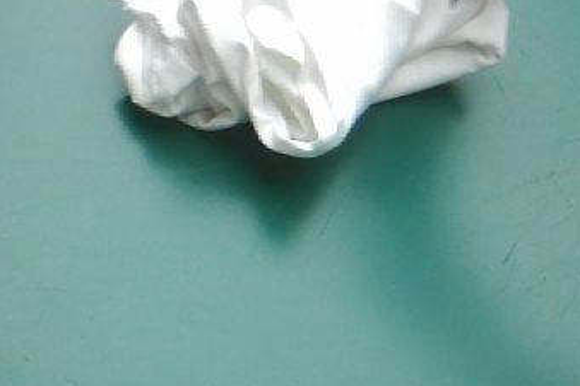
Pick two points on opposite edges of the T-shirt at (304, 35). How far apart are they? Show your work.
Real span ≈ 22.9 cm
Endpoints: (122, 35), (505, 35)
Apparent span = 505 - 122 = 383 px
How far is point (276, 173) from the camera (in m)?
0.520
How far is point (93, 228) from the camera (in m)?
0.486
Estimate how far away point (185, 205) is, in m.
0.501
